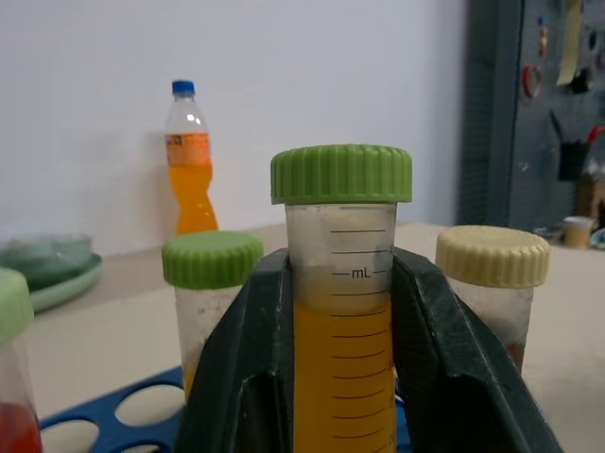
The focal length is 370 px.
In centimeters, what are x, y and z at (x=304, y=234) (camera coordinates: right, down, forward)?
(0.0, 0.2, 8.7)

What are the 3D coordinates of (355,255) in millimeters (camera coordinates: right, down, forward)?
(12, 6, 84)

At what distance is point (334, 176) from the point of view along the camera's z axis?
0.08 m

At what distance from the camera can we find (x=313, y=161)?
0.08 meters

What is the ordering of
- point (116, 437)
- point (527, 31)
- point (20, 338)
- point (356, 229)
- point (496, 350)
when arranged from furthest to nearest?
point (527, 31) > point (116, 437) > point (20, 338) > point (356, 229) > point (496, 350)

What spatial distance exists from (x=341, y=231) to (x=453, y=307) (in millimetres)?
28

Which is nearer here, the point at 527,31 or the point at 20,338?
the point at 20,338

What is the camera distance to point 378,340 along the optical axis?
0.09m

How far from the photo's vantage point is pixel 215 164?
64.4cm

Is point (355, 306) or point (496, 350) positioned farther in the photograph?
point (355, 306)

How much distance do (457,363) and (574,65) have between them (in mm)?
1345

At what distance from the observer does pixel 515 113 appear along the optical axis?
97.7 centimetres

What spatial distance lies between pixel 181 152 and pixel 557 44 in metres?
1.09

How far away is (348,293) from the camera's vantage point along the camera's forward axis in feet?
0.28

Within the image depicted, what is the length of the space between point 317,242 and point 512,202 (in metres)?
1.11

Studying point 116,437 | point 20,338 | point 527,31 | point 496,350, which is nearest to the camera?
point 496,350

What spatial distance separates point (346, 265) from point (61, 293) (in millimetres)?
391

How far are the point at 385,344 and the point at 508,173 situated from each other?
3.559ft

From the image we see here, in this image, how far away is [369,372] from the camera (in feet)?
0.29

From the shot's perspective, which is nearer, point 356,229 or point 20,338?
point 356,229

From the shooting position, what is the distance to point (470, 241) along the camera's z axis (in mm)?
128

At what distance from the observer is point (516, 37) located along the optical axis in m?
0.94

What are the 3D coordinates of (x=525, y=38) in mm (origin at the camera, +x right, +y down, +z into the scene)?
(561, -478, 938)
